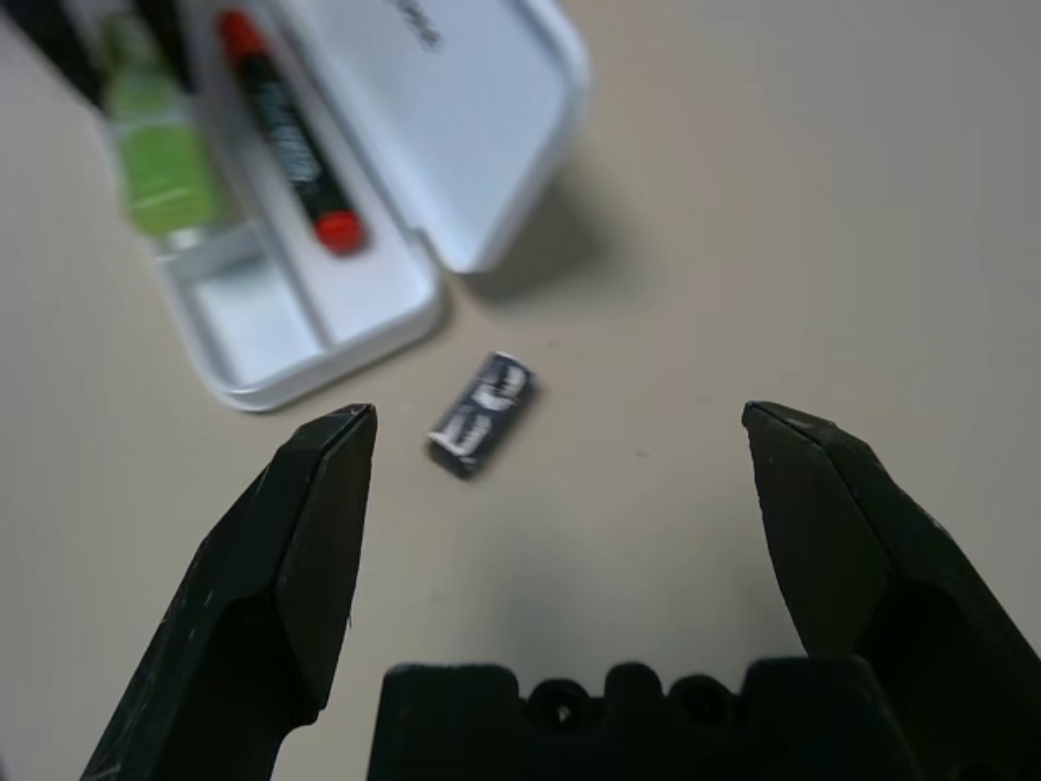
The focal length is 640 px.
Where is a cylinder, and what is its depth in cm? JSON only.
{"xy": [483, 417], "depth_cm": 21.3}
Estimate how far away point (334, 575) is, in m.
0.097
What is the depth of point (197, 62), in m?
0.270
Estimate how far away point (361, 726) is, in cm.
18.3
